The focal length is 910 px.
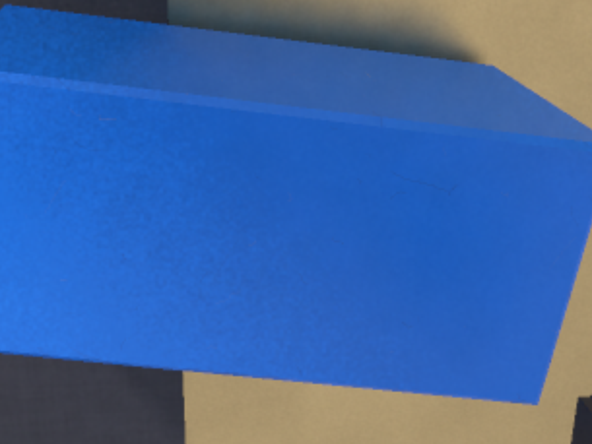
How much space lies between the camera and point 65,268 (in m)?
0.133

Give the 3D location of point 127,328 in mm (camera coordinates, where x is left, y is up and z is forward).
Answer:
(26, -16, 138)

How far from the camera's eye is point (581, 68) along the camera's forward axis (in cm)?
19.3

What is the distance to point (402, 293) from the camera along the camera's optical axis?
14.2 cm

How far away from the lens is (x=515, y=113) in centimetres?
14.8

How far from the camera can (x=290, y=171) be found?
132 millimetres

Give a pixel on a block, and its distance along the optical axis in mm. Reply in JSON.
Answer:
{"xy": [257, 208], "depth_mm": 133}

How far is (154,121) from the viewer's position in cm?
12.6

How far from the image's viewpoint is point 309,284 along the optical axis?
5.47 inches

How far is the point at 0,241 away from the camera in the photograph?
13.0cm
